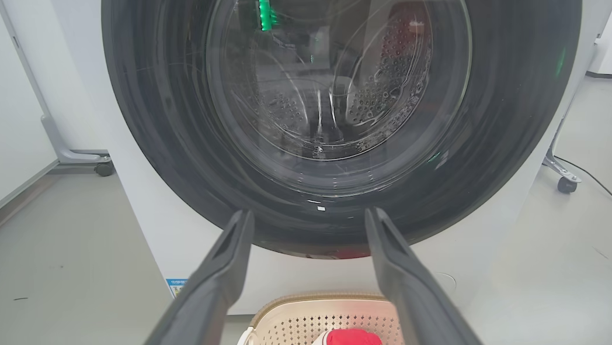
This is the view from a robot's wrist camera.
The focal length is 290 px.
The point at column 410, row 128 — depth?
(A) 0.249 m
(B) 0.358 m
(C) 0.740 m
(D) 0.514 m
B
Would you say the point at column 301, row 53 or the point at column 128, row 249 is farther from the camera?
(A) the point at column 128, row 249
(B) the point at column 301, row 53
A
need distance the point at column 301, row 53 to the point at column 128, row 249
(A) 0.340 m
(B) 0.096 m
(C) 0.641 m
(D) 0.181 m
C
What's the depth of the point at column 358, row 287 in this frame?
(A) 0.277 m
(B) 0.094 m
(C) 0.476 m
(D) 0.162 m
C
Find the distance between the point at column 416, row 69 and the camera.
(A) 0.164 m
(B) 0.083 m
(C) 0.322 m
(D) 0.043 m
C
